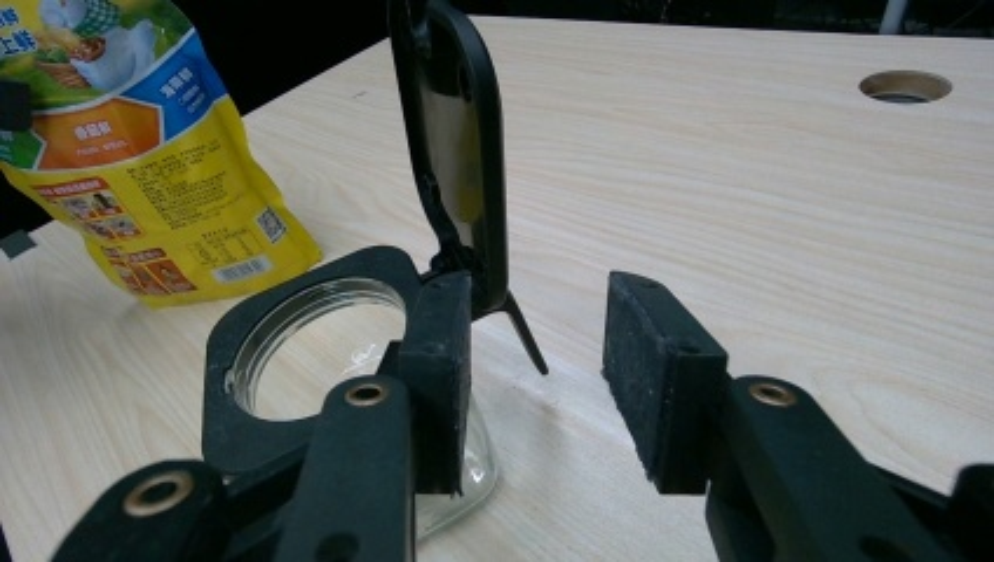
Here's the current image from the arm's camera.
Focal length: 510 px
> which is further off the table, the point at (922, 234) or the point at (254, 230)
The point at (254, 230)
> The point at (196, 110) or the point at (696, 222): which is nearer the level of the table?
The point at (696, 222)
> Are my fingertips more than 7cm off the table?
Yes
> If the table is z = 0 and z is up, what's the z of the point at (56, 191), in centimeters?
Approx. 9.3cm
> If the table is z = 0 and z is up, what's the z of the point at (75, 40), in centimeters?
Approx. 15.2cm
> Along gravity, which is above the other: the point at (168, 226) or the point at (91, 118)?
The point at (91, 118)
